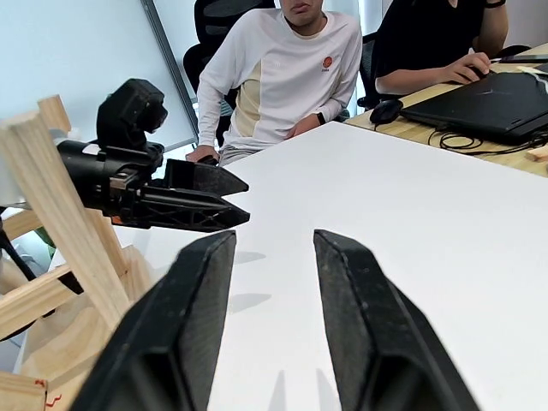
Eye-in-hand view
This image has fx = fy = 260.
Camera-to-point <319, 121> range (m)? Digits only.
0.985
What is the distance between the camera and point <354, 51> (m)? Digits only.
0.975
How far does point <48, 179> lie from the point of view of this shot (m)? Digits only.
0.146
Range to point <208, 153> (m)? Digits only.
1.069
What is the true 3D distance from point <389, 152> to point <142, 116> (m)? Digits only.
0.452
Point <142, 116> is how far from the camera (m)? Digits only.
0.188
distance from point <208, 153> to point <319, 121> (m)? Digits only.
0.462
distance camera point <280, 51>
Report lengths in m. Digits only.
0.920
